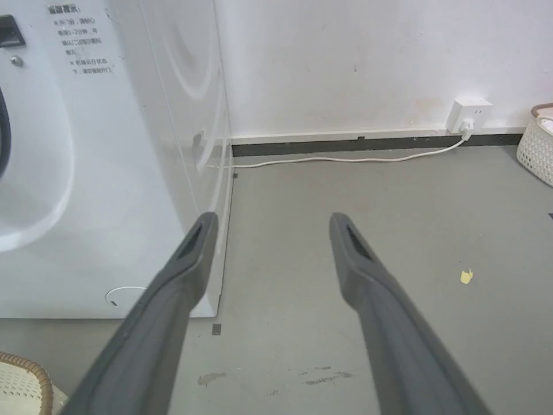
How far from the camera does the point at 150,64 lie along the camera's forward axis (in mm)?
234

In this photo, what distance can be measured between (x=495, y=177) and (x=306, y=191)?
1.737 ft

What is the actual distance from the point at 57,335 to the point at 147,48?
544 millimetres

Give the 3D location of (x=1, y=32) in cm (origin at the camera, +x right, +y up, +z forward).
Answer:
(-20.9, 13.3, 19.3)

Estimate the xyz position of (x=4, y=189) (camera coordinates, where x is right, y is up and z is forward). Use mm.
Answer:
(-309, 21, 299)

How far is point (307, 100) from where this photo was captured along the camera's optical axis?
76.8 centimetres

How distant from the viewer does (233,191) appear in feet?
2.56

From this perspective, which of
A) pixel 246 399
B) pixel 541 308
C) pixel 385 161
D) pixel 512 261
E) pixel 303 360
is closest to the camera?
pixel 246 399

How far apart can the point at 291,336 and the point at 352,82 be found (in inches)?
24.70

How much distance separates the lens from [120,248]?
0.34 metres

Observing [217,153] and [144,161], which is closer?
[144,161]

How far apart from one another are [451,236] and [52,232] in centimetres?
74.8

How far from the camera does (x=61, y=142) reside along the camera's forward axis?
25.9cm

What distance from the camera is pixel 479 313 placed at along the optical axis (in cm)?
52.7

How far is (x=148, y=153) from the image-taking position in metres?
0.25

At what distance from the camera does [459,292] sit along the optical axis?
55.7 cm

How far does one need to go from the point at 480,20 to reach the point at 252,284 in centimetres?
80.2

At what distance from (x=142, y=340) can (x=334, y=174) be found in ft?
2.57

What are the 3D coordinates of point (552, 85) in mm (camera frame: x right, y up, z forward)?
(766, 339, 768)

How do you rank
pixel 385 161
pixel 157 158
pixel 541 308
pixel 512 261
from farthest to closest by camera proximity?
pixel 385 161
pixel 512 261
pixel 541 308
pixel 157 158

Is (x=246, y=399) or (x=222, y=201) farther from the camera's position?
(x=222, y=201)

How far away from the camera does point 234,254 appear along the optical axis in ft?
2.07

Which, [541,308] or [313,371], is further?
[541,308]
